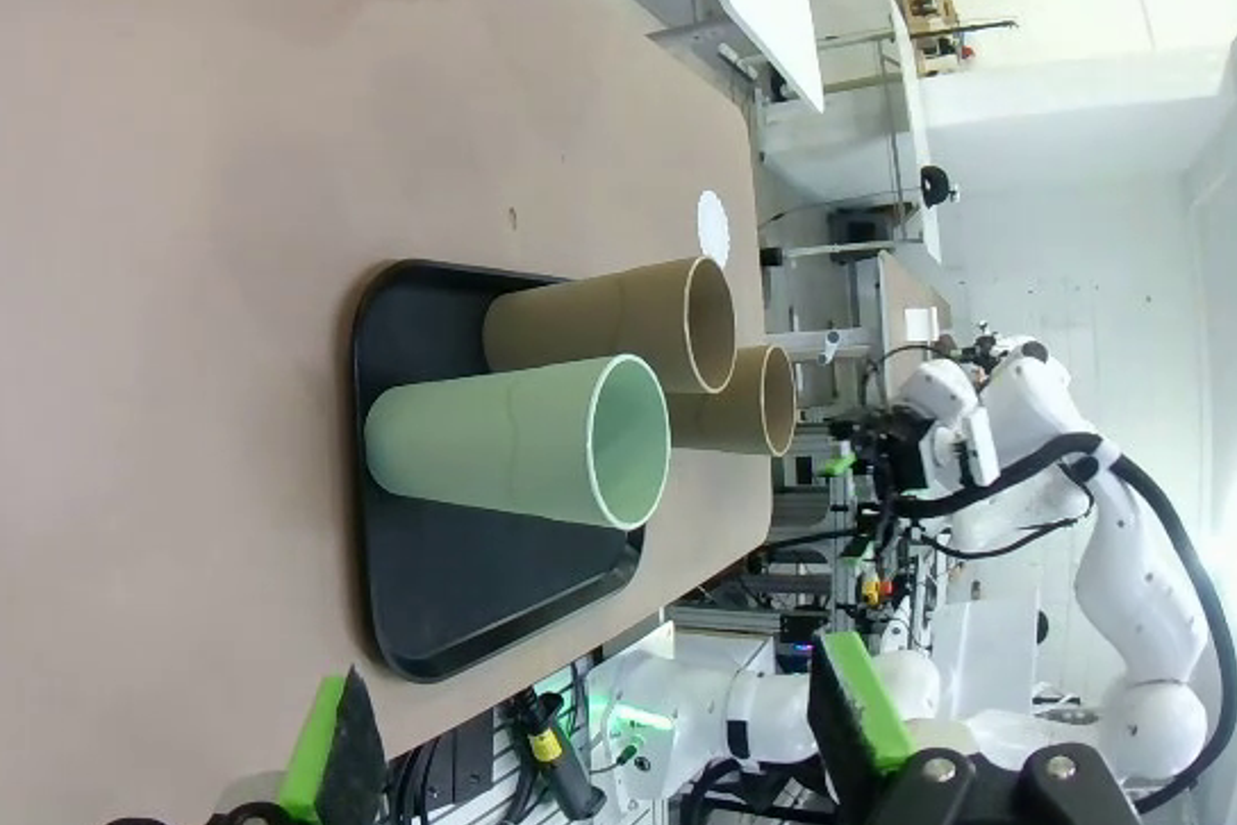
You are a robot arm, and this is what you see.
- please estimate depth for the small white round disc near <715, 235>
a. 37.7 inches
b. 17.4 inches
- a
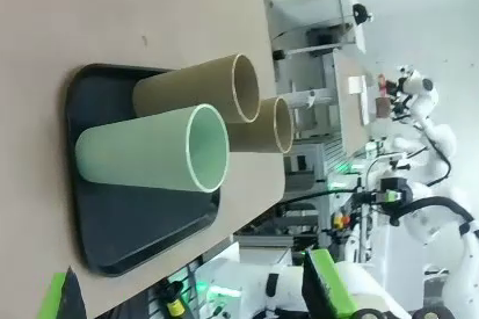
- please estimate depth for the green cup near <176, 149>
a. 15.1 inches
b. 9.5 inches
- a
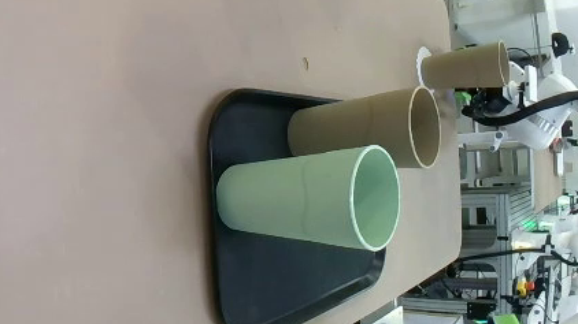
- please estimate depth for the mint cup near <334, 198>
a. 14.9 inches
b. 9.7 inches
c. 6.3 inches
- a
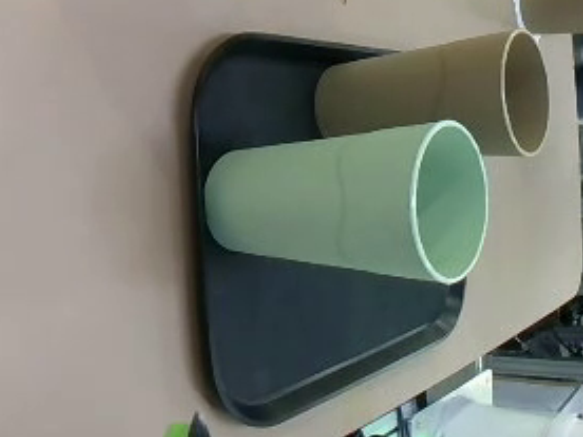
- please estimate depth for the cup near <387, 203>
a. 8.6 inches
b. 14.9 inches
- b
